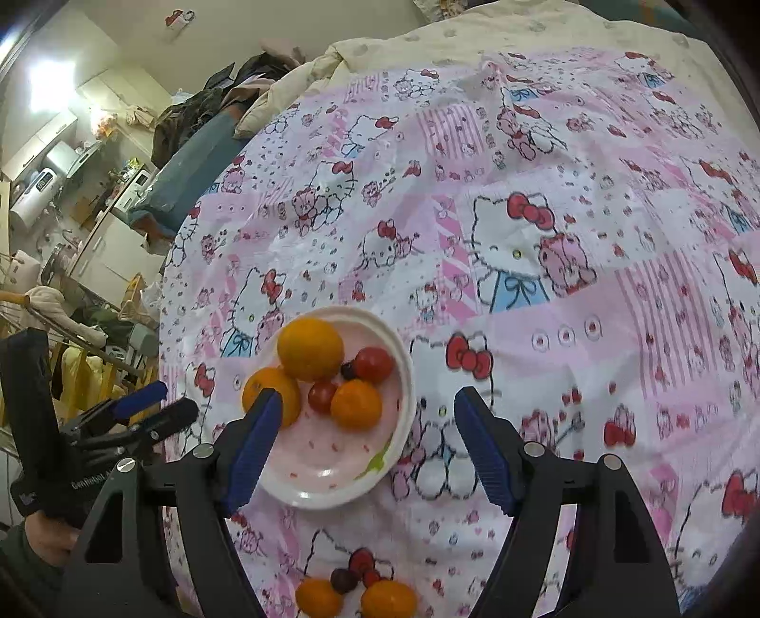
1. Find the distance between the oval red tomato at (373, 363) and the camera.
Its depth is about 23.6cm.
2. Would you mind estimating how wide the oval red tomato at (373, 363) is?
My estimate is 3.1cm.
